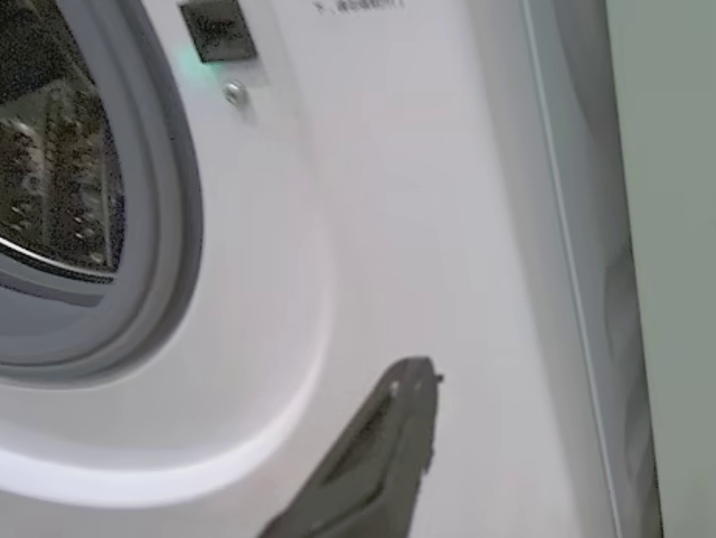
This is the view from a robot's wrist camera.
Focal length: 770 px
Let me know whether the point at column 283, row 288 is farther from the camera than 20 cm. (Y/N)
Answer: Y
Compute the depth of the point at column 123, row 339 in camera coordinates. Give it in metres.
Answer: ~0.421 m
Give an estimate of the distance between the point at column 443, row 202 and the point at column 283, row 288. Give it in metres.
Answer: ~0.108 m
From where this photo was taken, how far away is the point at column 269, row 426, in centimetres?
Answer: ~40.5 cm
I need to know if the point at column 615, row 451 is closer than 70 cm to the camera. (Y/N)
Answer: Y
